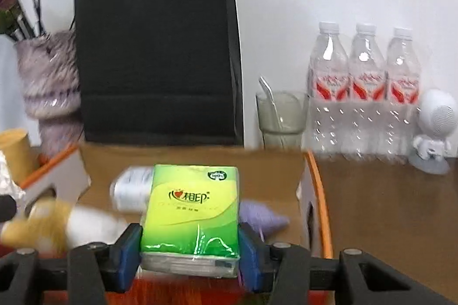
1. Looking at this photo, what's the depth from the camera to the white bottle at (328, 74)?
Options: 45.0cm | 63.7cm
45.0cm
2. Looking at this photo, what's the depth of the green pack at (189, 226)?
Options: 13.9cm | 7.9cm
13.9cm
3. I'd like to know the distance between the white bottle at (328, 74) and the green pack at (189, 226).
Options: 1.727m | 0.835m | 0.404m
0.404m
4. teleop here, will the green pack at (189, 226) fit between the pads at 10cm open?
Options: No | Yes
Yes
